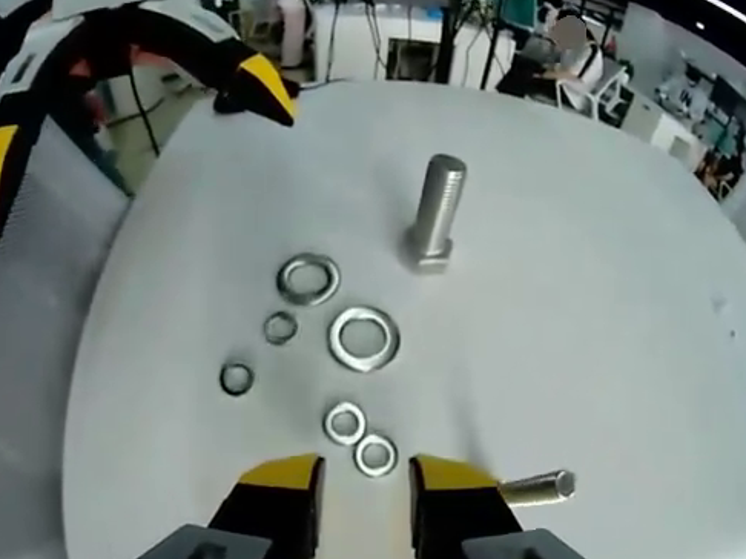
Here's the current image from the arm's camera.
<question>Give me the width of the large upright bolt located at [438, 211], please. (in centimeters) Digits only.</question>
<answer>1.9</answer>
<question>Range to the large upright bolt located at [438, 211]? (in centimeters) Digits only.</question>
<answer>15.5</answer>
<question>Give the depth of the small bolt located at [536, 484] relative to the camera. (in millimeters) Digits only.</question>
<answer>79</answer>
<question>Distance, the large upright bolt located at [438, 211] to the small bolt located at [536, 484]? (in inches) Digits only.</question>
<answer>5.1</answer>
